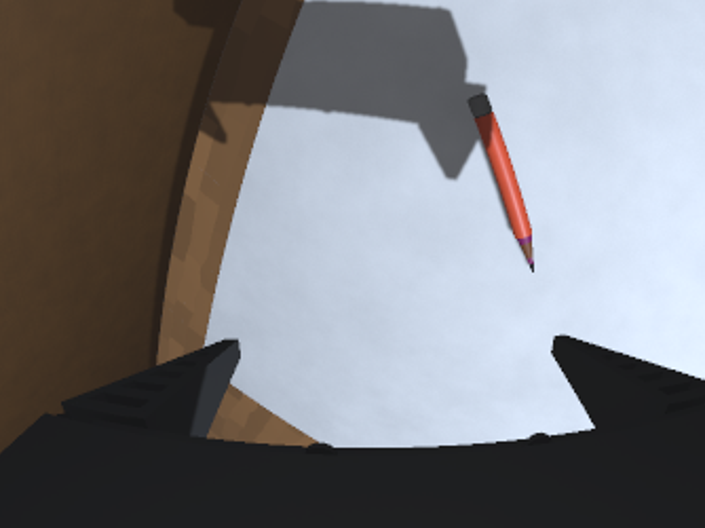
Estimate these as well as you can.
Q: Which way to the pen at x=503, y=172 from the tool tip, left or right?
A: right
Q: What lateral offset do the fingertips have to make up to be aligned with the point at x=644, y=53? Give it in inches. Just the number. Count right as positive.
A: 4.5
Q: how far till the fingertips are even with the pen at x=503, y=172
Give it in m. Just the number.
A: 0.071
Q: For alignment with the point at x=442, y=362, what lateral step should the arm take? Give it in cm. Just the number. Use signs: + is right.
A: 4.1
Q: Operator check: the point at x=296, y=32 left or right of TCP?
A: left
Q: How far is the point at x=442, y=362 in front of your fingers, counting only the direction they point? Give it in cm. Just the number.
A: 12.6
